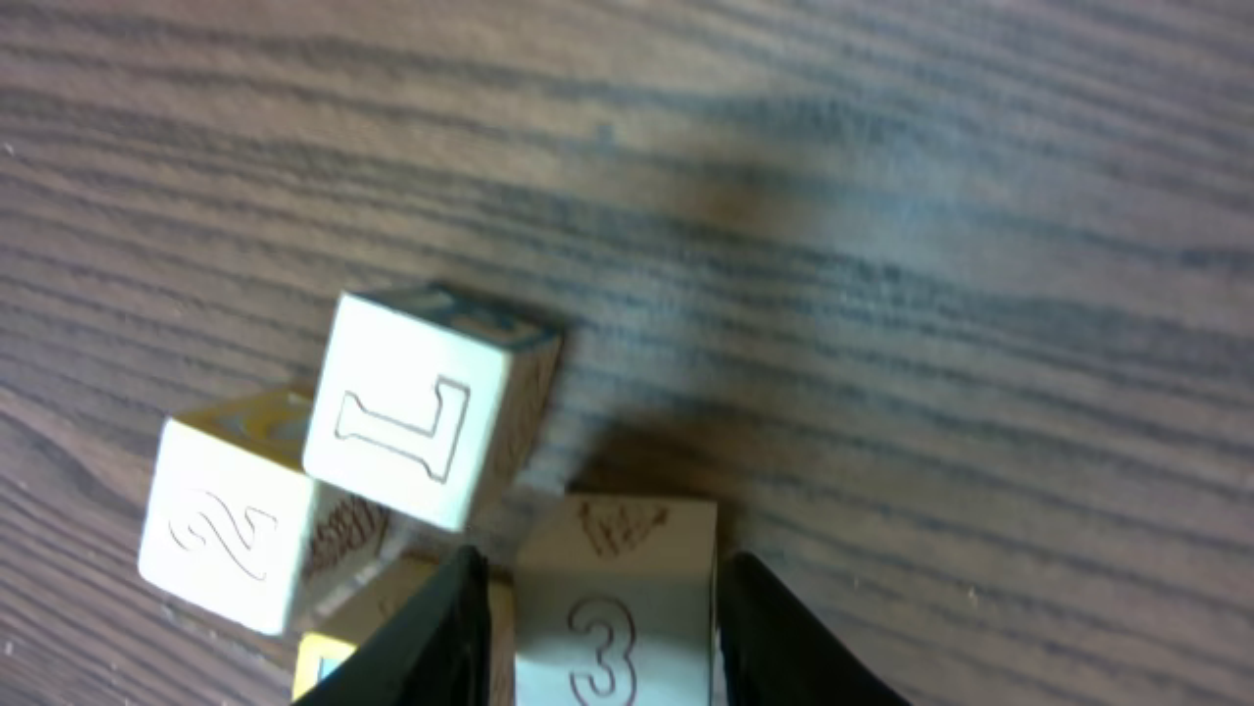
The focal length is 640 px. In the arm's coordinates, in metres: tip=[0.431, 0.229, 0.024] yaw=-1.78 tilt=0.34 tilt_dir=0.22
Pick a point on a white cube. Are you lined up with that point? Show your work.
White cube: pixel (616, 557)
Going straight down, the gripper lands at: (620, 583)
Offset right in the image ≈ -0.001 m
Offset up in the image ≈ 0.003 m
Image right, in the arm's axes = (cos(yaw), sin(yaw)) = (cos(-1.78), sin(-1.78)) = (-0.208, -0.978)
Image up, in the arm's axes = (-sin(yaw), cos(yaw)) = (0.978, -0.208)
Move = offset right × image right + offset up × image up = -0.001 × (-0.208, -0.978) + 0.003 × (0.978, -0.208) = (0.003, 0.000) m
Goal = tip + move = (0.431, 0.229) + (0.003, 0.000) = (0.434, 0.229) m
Length of the move = √(0.003² + 0.000²) = 0.003 m
Lined up (within 0.02 m)? 0.003 < 0.02, so yes
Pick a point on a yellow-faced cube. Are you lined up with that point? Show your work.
Yellow-faced cube: pixel (259, 536)
Going straight down, the gripper lands at: (620, 583)
Offset right in the image ≈ -0.061 m
Offset up in the image ≈ 0.002 m
Image right, in the arm's axes = (cos(yaw), sin(yaw)) = (cos(-1.78), sin(-1.78)) = (-0.208, -0.978)
Image up, in the arm's axes = (-sin(yaw), cos(yaw)) = (0.978, -0.208)
Move = offset right × image right + offset up × image up = -0.061 × (-0.208, -0.978) + 0.002 × (0.978, -0.208) = (0.015, 0.059) m
Goal = tip + move = (0.431, 0.229) + (0.015, 0.059) = (0.446, 0.288) m
Length of the move = √(0.015² + 0.059²) = 0.061 m
Lined up (within 0.02 m)? 0.061 ≥ 0.02, so no
